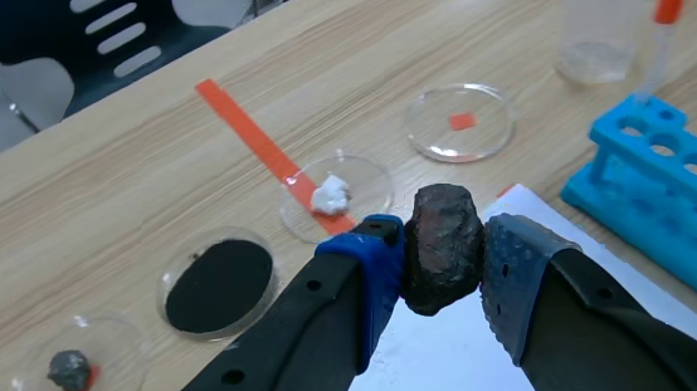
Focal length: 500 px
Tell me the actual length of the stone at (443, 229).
It's about 3.3cm long.

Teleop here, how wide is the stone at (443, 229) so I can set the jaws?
The stone at (443, 229): about 2.0cm.

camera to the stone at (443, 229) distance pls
The camera is 11.9cm from the stone at (443, 229).

